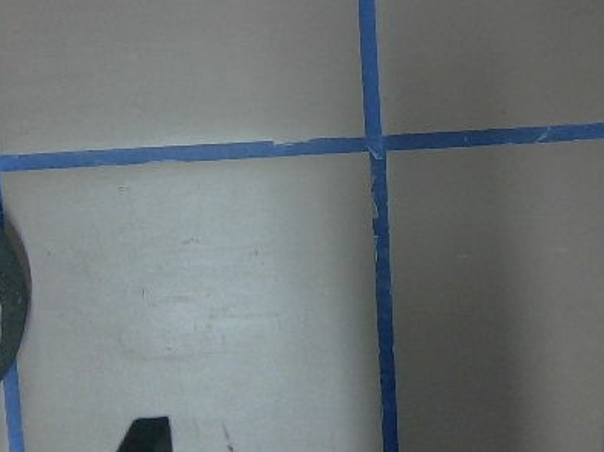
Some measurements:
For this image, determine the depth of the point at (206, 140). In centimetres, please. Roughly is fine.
44 centimetres
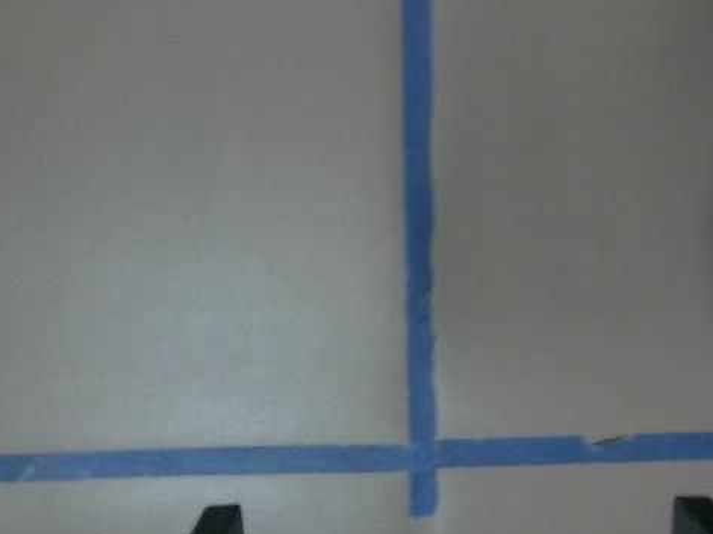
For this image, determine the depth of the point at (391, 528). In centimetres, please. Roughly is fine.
30 centimetres
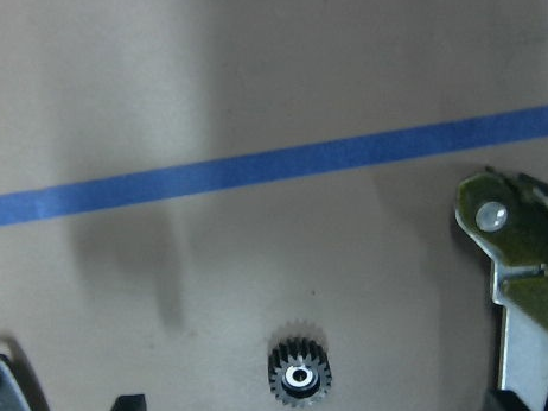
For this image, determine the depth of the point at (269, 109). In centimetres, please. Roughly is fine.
17 centimetres
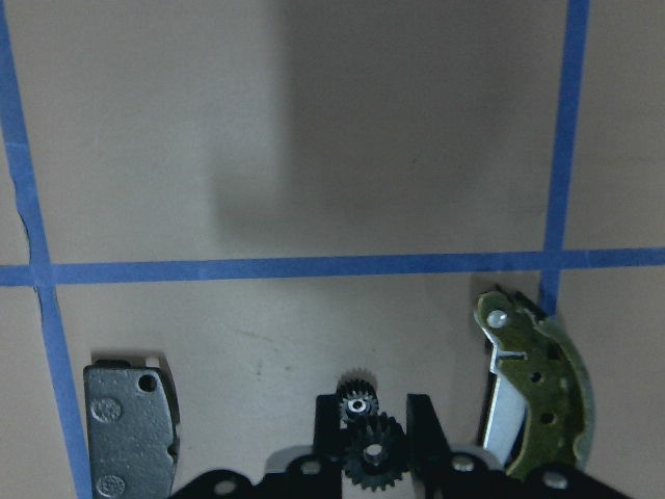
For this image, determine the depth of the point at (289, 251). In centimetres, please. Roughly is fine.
23 centimetres
